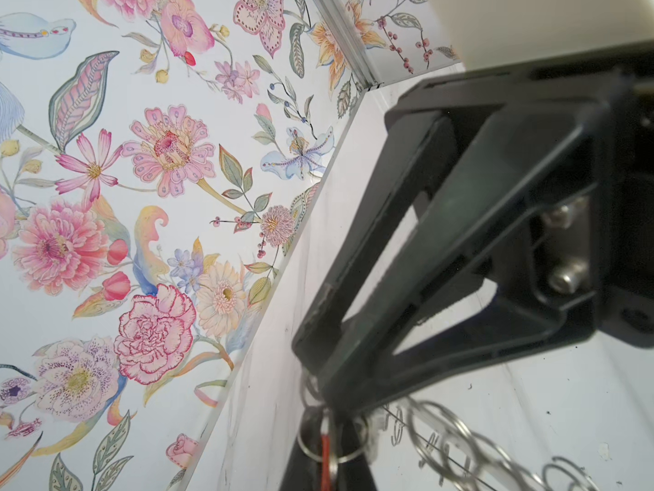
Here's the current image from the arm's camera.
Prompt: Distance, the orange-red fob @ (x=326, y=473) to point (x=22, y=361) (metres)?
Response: About 0.560 m

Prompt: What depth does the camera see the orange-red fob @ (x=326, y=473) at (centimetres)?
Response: About 6.8 cm

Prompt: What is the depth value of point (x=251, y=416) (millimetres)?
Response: About 530 mm

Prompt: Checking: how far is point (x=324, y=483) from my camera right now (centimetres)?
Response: About 6.6 cm

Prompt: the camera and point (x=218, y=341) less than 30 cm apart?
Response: No

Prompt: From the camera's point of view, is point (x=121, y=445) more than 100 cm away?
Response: No

